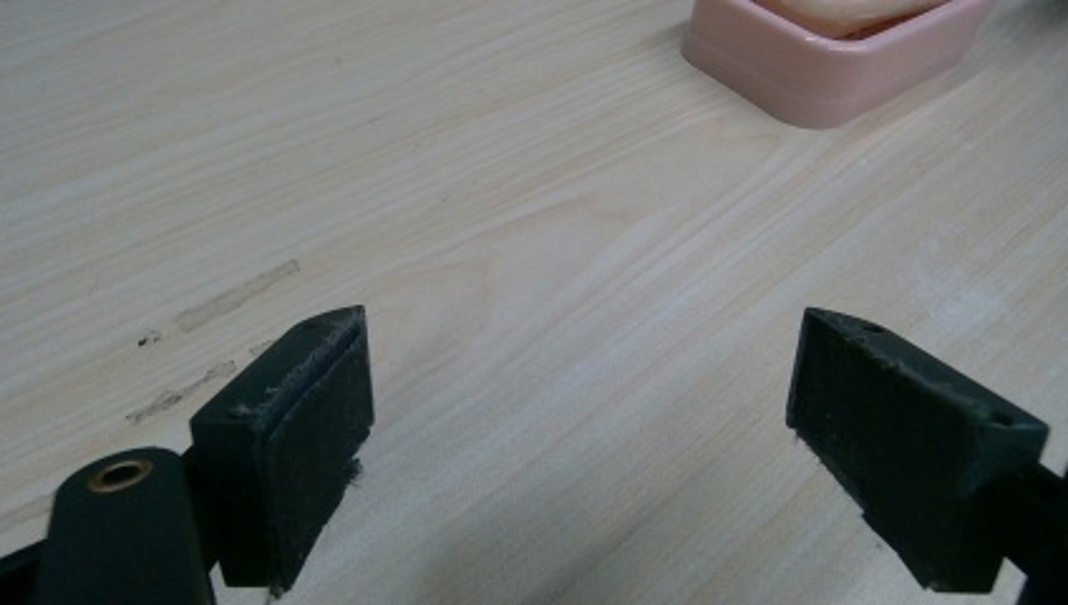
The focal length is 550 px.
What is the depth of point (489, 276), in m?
0.183
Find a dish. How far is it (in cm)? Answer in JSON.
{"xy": [817, 66], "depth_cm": 21.0}
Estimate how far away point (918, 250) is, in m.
0.190
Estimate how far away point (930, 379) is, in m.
0.071
